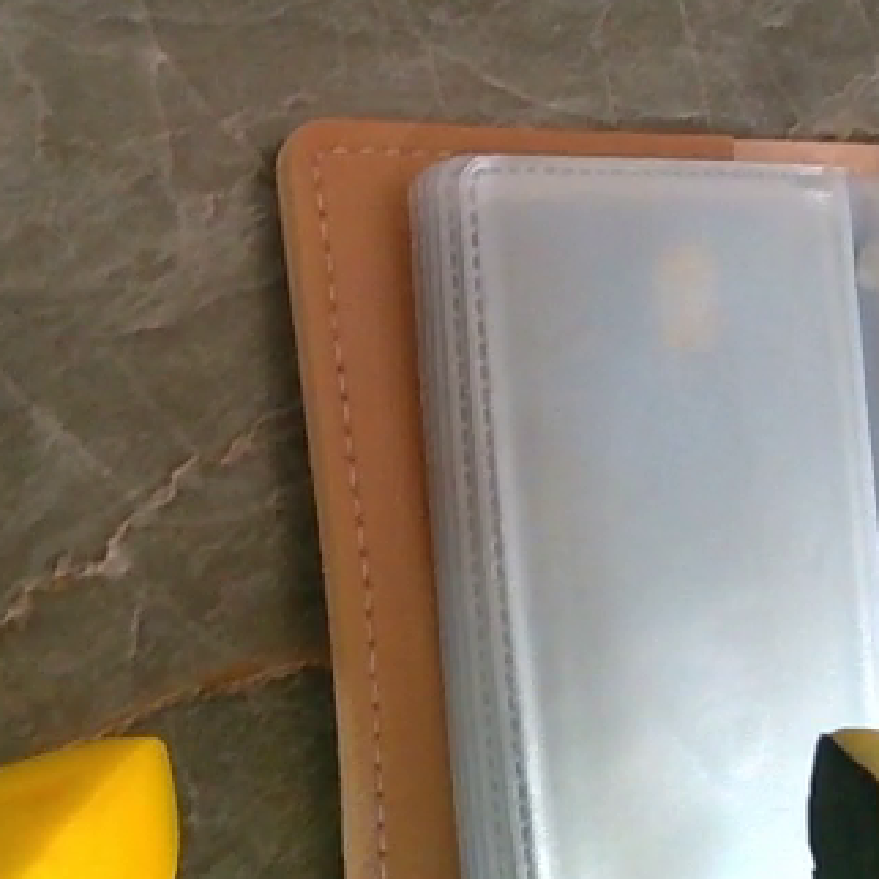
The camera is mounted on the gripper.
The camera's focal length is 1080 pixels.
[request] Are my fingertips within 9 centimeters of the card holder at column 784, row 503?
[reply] Yes
